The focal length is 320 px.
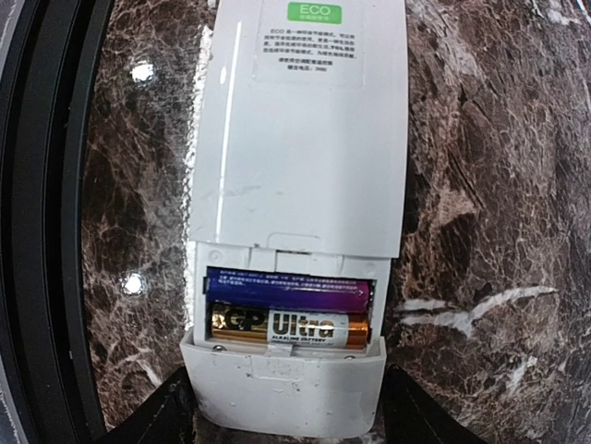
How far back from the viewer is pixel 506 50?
0.090m

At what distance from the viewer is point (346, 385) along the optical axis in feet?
0.244

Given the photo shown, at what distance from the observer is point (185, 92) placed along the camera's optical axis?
92 millimetres

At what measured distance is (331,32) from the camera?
7.3cm

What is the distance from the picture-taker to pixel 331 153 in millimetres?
75

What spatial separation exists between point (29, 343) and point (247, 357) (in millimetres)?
103

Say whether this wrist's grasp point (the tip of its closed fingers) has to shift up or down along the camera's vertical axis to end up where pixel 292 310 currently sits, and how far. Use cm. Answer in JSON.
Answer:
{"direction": "up", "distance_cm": 2.9}

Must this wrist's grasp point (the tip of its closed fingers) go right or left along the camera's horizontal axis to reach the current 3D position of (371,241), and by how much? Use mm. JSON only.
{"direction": "right", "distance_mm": 21}

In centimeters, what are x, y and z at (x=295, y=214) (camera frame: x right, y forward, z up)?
(0.2, 7.6, 0.2)

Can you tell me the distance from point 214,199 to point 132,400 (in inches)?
3.38

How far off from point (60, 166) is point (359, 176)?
10.2cm

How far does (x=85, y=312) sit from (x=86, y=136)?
0.205 feet

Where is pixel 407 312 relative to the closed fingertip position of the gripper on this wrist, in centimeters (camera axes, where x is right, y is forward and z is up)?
(3.9, 0.1, 2.3)

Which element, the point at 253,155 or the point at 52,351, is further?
the point at 52,351

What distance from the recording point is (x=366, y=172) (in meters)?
0.075

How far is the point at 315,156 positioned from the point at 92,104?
8.2 cm

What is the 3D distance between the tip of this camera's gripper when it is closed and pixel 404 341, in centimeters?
4.0

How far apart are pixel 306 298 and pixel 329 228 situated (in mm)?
19

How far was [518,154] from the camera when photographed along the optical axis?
3.60 inches

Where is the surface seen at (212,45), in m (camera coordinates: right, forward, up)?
(-0.020, 0.075, 0.048)

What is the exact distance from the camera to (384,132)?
0.246 feet

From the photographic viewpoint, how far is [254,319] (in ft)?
0.265

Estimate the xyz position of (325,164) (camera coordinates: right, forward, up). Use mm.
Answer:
(9, 75, 14)
